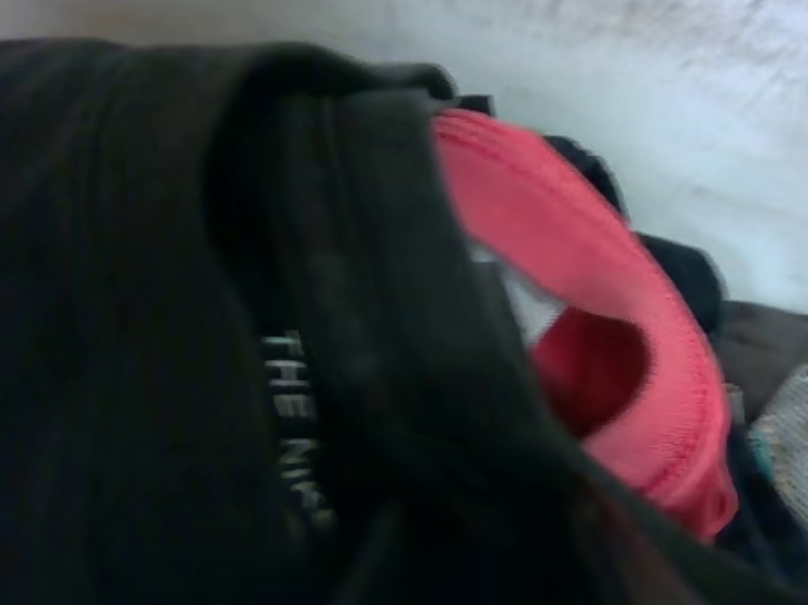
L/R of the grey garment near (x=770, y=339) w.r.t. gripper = right
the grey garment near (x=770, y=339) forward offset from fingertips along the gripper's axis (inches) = 3.2
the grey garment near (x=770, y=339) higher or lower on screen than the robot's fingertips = higher
